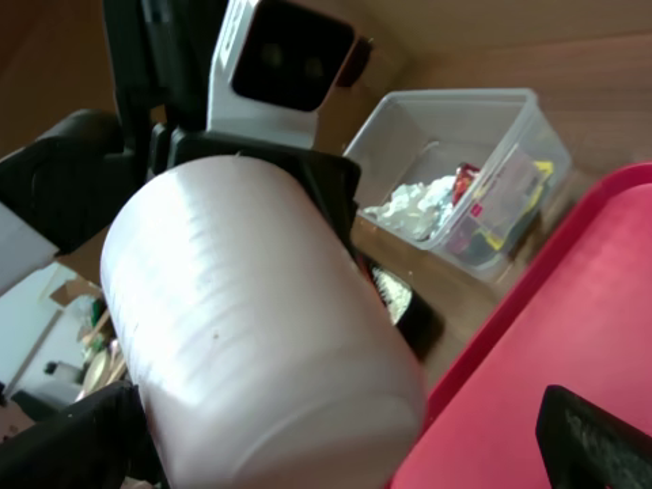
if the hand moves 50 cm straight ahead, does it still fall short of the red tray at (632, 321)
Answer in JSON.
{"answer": false}

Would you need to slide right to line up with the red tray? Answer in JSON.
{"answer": true}

